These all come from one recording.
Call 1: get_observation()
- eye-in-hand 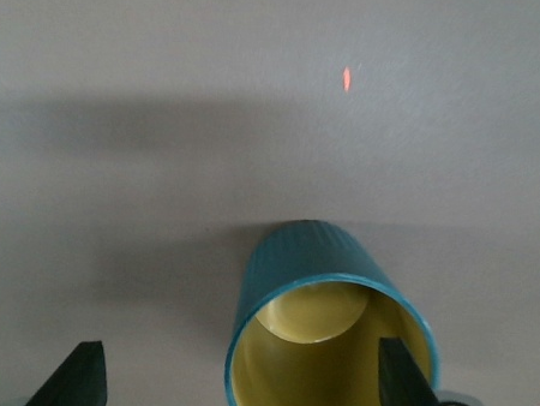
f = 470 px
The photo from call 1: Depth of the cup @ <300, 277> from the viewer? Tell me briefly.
Around 0.178 m.
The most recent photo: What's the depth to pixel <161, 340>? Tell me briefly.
About 0.268 m.
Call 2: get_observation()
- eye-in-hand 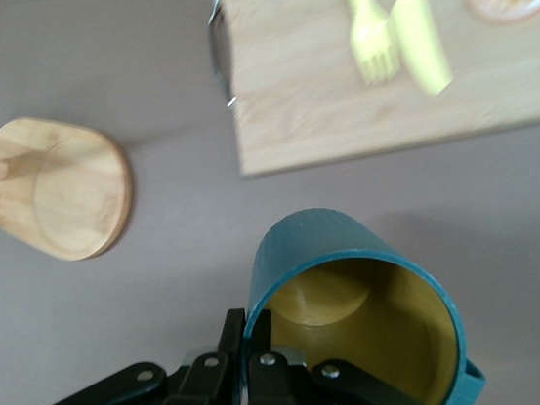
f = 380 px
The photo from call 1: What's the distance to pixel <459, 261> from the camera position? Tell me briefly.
Depth: 0.260 m.
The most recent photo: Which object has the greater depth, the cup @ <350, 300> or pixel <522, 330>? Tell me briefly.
It would be pixel <522, 330>.
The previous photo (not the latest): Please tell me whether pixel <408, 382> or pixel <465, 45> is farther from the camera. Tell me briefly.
It would be pixel <465, 45>.
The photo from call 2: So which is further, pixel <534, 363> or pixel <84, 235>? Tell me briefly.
Pixel <84, 235> is farther.
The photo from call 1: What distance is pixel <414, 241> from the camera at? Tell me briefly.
Around 0.258 m.
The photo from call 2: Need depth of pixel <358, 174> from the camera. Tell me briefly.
It's roughly 0.300 m from the lens.
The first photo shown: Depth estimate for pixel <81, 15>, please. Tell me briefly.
0.234 m or so.
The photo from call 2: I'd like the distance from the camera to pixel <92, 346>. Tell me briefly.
That's 0.395 m.
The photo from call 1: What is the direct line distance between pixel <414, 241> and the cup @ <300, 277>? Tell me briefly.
The distance is about 0.106 m.
